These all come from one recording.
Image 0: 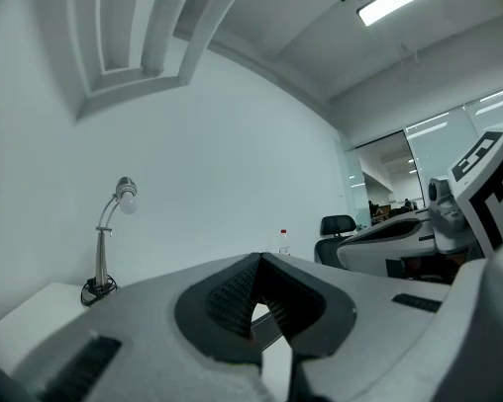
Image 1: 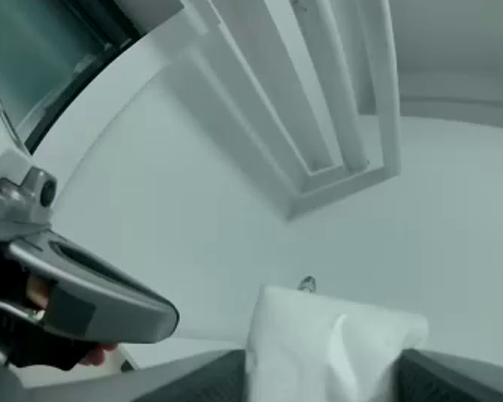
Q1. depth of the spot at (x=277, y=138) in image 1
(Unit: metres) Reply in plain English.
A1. The z-distance from the camera to the spot at (x=277, y=138) in image 1 is 1.19m.

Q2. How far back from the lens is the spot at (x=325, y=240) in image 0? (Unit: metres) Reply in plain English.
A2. The z-distance from the camera to the spot at (x=325, y=240) in image 0 is 1.22m.

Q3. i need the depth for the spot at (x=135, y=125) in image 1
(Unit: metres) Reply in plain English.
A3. Relative to the camera, the spot at (x=135, y=125) in image 1 sits at a depth of 0.69m.

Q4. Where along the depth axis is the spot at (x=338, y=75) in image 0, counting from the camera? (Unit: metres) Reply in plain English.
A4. The range from the camera to the spot at (x=338, y=75) in image 0 is 1.89m.

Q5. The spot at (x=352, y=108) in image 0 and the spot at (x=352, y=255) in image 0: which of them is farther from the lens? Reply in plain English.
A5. Comparing the spot at (x=352, y=255) in image 0 and the spot at (x=352, y=108) in image 0, the more distant object is the spot at (x=352, y=108) in image 0.

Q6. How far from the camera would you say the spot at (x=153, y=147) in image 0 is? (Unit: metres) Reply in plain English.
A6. In camera coordinates, the spot at (x=153, y=147) in image 0 has a depth of 0.63m.

